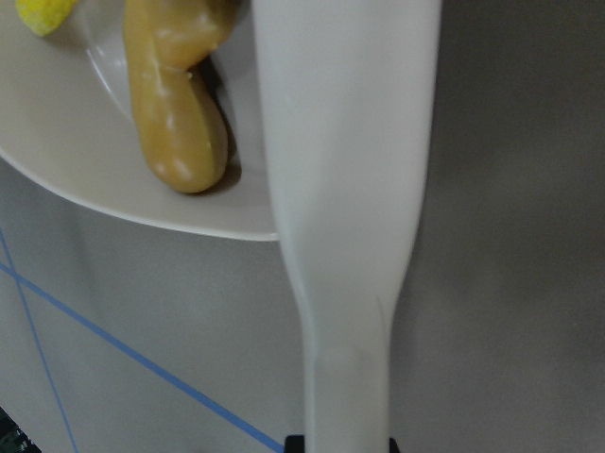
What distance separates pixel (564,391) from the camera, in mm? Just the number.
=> 148
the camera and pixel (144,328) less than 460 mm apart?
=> Yes
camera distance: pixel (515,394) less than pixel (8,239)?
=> Yes
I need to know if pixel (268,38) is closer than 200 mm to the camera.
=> Yes
